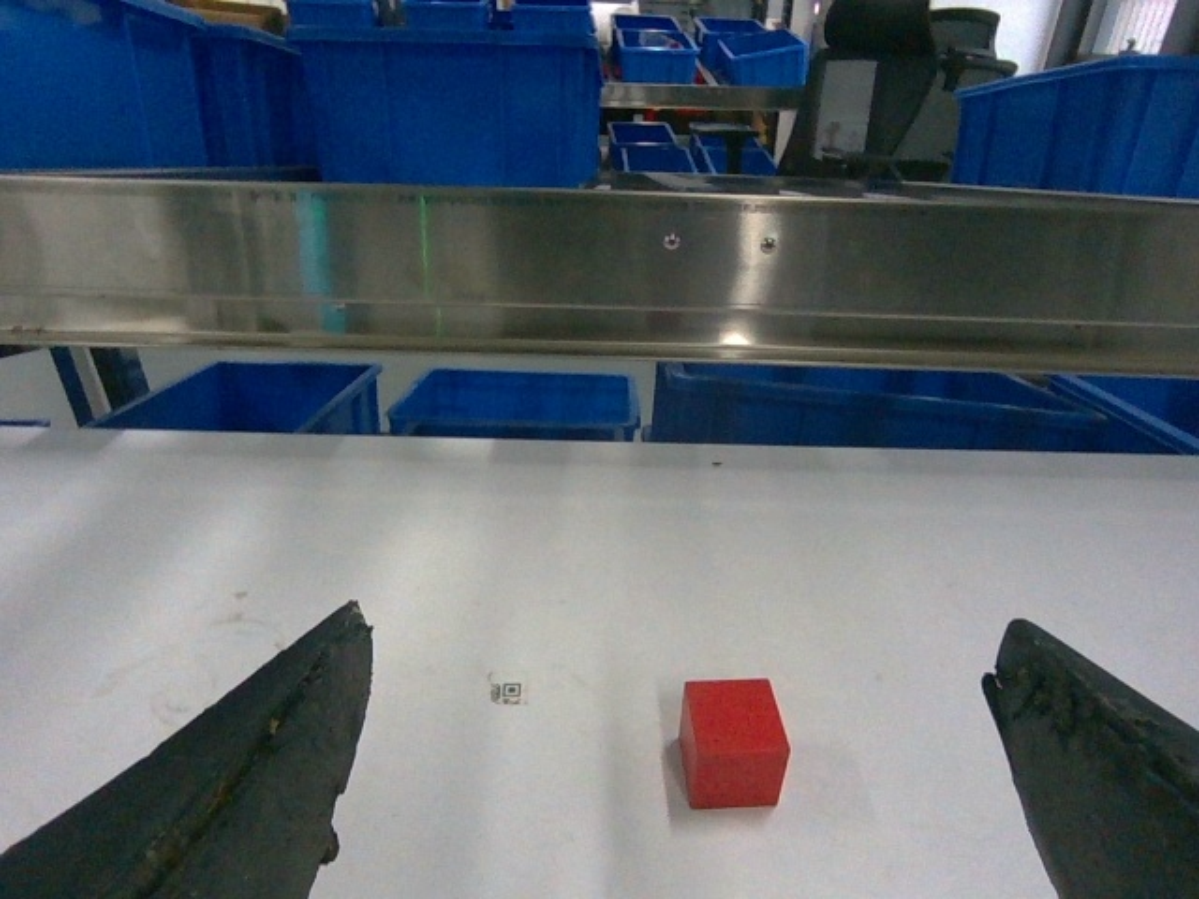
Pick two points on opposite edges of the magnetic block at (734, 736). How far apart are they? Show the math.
Actual span ≈ 4.9 cm
Edges: (734, 680), (734, 808)
Span in the image = 808 − 680 = 128 px
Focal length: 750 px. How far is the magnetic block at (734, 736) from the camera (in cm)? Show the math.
Depth = focal length × actual span / span in the image = 750 × 4.9 / 128 = 28.7 cm
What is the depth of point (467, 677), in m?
0.353
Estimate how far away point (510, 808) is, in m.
0.298
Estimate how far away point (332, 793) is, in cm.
9.0
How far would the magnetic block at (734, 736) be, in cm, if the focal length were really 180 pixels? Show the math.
Depth = focal length × actual span / span in the image = 180 × 4.9 / 128 = 6.9 cm
